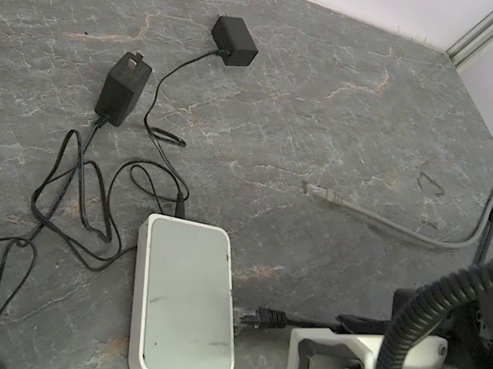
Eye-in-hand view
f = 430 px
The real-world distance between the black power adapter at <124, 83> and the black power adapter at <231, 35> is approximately 7 inches.
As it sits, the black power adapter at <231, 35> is 1 inch tall.
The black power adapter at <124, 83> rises 2 inches from the table.
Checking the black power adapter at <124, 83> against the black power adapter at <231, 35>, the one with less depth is the black power adapter at <124, 83>.
